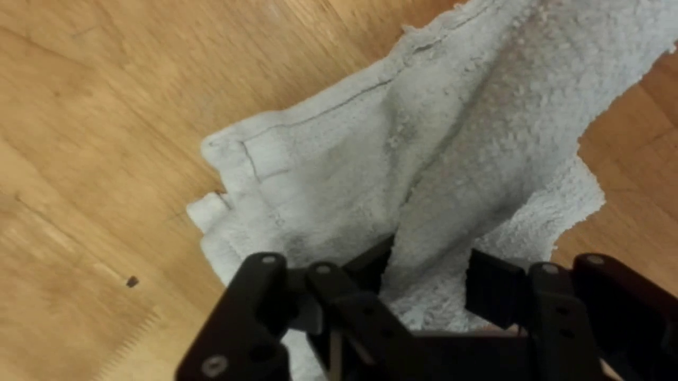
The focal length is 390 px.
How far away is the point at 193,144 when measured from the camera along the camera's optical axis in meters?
0.17

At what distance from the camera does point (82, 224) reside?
180mm

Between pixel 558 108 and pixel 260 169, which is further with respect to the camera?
pixel 260 169

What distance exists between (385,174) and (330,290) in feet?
0.23

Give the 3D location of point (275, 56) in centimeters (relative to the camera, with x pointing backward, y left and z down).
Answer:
(-16.6, 2.8, -5.8)

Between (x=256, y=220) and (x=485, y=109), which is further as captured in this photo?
(x=256, y=220)

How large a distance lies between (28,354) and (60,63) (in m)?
0.14

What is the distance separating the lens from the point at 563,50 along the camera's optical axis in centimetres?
12.3

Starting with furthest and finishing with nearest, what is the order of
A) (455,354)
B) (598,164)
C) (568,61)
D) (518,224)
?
(598,164)
(518,224)
(568,61)
(455,354)

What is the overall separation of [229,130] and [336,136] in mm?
46

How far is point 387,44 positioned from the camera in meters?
0.17

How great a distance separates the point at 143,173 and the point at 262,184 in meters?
0.05

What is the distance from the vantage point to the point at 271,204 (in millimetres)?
172

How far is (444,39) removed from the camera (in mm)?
155

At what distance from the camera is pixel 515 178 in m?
0.13

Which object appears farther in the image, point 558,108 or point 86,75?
point 86,75

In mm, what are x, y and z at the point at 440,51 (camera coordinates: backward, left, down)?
(-156, -40, -57)

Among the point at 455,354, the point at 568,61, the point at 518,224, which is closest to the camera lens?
the point at 455,354

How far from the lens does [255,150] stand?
16.7 centimetres

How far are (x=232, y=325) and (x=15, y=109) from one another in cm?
15.0

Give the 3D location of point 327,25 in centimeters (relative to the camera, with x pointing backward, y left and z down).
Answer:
(-16.5, 0.6, -7.1)

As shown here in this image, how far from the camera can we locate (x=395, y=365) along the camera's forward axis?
0.08m

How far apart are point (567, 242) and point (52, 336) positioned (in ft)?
0.84
